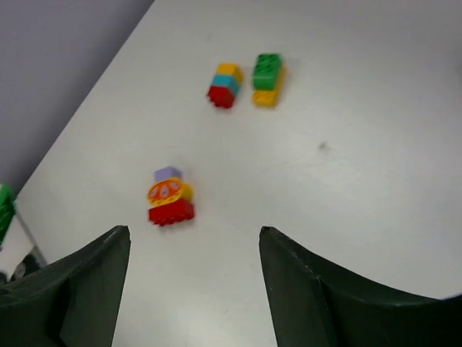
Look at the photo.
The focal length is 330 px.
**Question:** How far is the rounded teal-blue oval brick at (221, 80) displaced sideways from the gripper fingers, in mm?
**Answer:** Right: 40 millimetres

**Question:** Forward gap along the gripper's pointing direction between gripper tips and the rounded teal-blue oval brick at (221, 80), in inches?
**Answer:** Around 14.3 inches

